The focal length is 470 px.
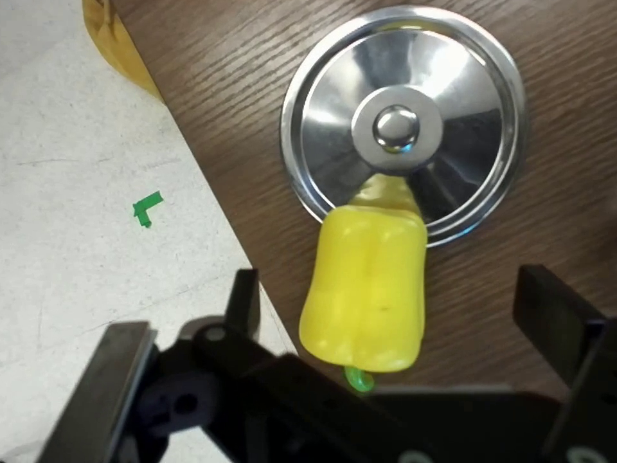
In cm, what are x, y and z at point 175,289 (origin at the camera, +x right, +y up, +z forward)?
(-25.9, -11.4, 92.1)

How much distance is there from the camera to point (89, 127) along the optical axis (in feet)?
3.00

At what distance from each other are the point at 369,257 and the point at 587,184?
0.09 metres

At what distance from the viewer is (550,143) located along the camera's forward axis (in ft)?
0.59

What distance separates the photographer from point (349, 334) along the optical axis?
0.529 feet

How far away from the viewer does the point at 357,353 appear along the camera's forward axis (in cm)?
15.9

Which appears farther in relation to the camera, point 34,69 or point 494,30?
point 34,69

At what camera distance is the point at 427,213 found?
18.8 centimetres

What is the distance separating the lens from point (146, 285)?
93.2cm

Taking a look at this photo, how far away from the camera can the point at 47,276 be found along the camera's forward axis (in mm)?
977

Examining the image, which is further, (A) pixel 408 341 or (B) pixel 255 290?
(A) pixel 408 341

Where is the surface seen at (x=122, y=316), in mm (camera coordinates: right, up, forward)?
(-375, -172, 953)

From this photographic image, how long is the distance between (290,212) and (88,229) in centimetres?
85.5

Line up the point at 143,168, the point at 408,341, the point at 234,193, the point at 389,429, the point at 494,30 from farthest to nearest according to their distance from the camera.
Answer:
the point at 143,168 > the point at 234,193 > the point at 494,30 > the point at 408,341 > the point at 389,429

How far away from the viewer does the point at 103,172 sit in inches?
36.26

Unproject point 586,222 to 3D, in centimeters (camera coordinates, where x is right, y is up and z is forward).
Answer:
(10.6, 0.3, 17.9)

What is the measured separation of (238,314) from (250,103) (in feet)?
0.36

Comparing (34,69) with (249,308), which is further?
(34,69)

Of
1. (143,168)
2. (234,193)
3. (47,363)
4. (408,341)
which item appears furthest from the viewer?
(47,363)

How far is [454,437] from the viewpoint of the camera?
8.4 centimetres

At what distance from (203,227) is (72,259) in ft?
0.97

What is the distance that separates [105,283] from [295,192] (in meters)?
0.86

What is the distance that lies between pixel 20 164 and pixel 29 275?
0.754 feet
